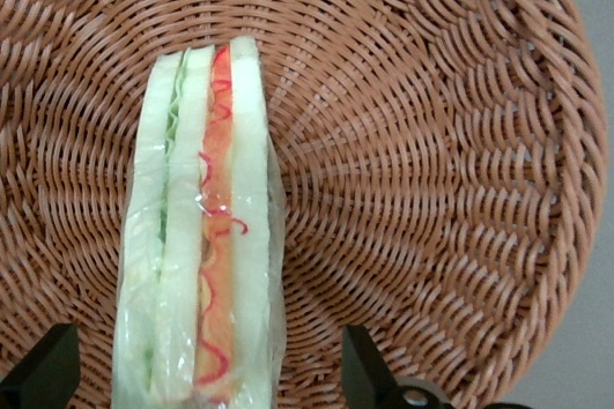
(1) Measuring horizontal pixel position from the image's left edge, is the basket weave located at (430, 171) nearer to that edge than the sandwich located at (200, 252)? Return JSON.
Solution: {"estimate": "no"}
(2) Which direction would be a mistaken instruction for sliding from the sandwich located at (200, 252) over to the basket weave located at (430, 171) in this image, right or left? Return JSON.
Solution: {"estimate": "left"}
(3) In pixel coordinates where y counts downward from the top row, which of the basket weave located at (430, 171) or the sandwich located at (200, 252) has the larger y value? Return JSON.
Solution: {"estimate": "the sandwich"}
